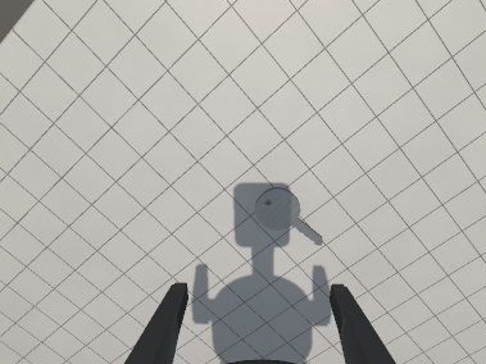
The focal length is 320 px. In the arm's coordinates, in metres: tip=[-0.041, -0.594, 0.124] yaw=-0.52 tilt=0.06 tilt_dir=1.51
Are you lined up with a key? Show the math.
Key: pixel (282, 213)
Going straight down, the gripper lands at: (260, 236)
Error right in the image: about 0.014 m
Error up in the image: about 0.018 m
Image right, in the arm's axes = (cos(yaw), sin(yaw)) = (cos(-0.52), sin(-0.52)) = (0.868, -0.497)
Image up, in the arm's axes = (-sin(yaw), cos(yaw)) = (0.497, 0.868)
Move = error right * image right + error up * image up = 0.014 * (0.868, -0.497) + 0.018 * (0.497, 0.868) = (0.021, 0.009) m
New position = tip + move = (-0.041, -0.594) + (0.021, 0.009) = (-0.020, -0.585) m
Length of the move = sqrt(0.021^2 + 0.009^2) = 0.023 m
Lined up (within 0.02 m)? 0.023 >= 0.02, so no
